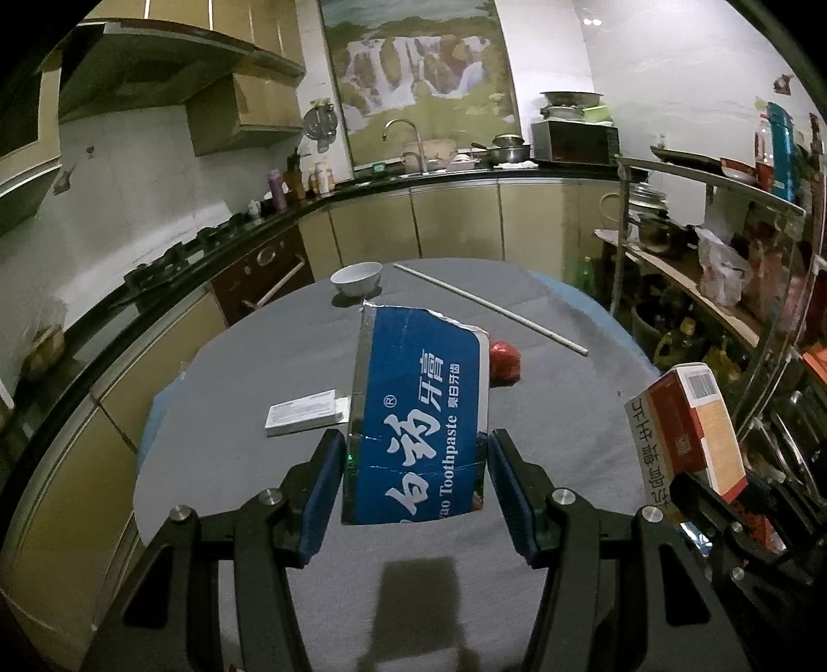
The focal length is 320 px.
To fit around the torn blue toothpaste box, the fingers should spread 5.2 cm.
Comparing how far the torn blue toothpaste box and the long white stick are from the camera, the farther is the long white stick.
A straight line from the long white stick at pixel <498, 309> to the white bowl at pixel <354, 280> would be 29.1 cm long.
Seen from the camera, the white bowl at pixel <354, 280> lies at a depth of 62.9 cm.
